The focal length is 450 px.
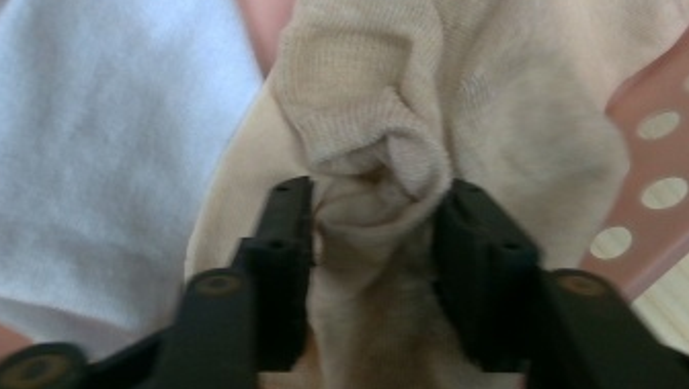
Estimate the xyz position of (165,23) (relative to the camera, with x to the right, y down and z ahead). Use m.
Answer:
(-0.038, -0.036, 0.092)

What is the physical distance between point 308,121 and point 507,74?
0.131 ft

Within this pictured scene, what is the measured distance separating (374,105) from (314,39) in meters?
0.030

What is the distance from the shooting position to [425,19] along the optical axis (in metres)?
0.083

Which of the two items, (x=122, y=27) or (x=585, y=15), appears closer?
(x=122, y=27)

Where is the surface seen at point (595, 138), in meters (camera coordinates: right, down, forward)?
(0.048, -0.011, 0.086)

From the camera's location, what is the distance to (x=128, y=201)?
0.098 metres

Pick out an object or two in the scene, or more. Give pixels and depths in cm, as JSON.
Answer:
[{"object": "beige knitted sock", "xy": [415, 95], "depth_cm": 8.4}, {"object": "white cloth", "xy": [76, 134], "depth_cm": 8.6}]

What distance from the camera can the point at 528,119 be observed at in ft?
0.288

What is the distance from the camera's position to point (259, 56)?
10.8cm

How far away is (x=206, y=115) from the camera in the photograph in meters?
0.104

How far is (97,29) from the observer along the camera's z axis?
8.4 centimetres

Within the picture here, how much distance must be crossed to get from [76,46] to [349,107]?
53 mm

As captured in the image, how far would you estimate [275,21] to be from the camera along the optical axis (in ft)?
0.349

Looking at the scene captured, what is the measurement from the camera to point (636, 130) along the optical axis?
0.112 m

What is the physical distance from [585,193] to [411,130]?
0.036m

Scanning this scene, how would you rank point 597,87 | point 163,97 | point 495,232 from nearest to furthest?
point 495,232 < point 163,97 < point 597,87

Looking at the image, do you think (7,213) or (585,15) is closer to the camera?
(7,213)
